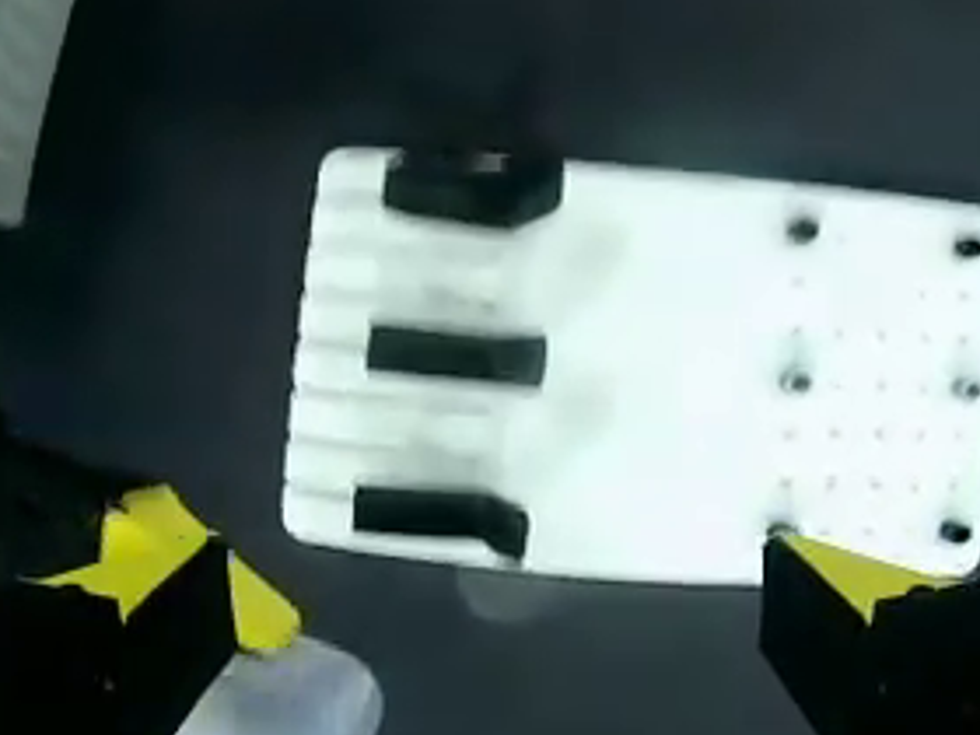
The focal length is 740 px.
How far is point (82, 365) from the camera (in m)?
0.30
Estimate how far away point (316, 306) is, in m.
0.29
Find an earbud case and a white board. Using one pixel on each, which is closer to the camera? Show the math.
Earbud case: at (274, 733), depth ≈ 10.3 cm
White board: at (642, 369), depth ≈ 28.1 cm
Depths: 10.3 < 28.1
Answer: earbud case
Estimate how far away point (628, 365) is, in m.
0.28
